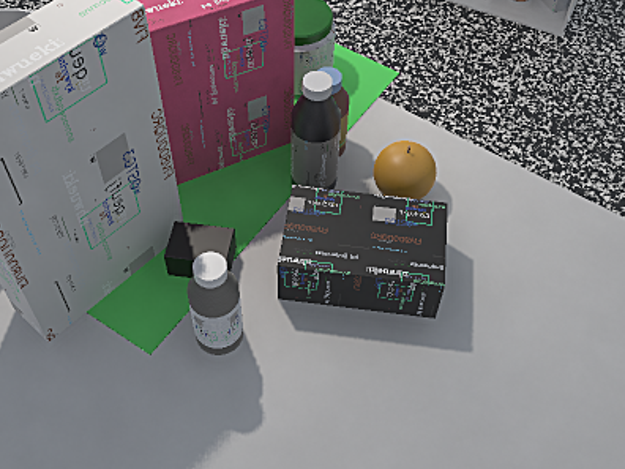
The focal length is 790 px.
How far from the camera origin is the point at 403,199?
32.66 inches

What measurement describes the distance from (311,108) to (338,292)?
0.621 feet

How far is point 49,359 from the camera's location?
784 millimetres

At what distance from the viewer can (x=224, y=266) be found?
27.71 inches

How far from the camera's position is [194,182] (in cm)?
91.6

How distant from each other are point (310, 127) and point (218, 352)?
9.71 inches

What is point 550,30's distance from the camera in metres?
2.300

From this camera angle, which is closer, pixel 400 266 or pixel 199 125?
pixel 400 266

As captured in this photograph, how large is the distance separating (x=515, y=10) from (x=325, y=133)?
1.733 m

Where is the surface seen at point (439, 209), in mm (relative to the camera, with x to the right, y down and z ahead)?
(132, -26, 823)

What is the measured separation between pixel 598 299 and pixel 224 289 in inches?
15.80

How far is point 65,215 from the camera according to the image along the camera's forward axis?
0.699 metres

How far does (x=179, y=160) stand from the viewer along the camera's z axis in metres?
0.881

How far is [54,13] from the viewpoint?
2.021ft

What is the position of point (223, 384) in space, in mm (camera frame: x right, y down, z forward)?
(-86, 145, 773)
